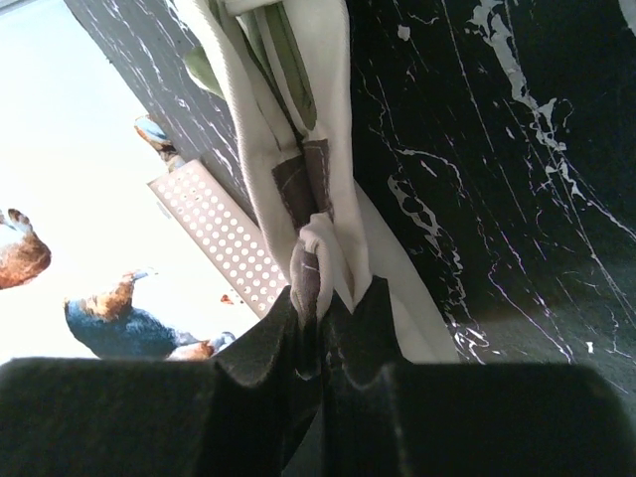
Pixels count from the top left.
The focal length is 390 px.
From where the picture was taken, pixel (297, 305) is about 12 cm away.
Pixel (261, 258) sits 54 cm from the camera.
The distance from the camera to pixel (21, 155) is 65 cm.
